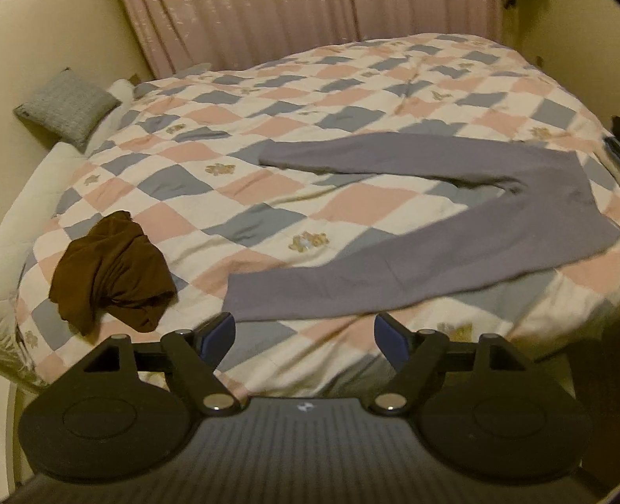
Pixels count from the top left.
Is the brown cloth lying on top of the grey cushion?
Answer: No.
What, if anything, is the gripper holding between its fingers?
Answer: Nothing; the gripper is empty.
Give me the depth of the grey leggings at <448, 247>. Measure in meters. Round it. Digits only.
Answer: 0.48
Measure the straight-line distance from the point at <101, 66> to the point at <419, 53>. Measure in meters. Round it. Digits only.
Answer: 1.75
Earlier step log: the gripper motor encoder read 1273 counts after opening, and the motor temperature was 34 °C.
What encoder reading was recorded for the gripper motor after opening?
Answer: 1273 counts
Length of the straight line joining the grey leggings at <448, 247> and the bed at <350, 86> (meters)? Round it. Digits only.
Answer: 0.75
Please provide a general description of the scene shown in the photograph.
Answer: The photograph shows a bed covered with a diamond-patterned sheet in pink, grey and off-white, on which a grey garment is spread out and a crumpled brown cloth lies to the left. A grey cushion rests at the left side, and pinkish curtains hang in the background. A dark two-fingered gripper is visible along the lower edge of the image.
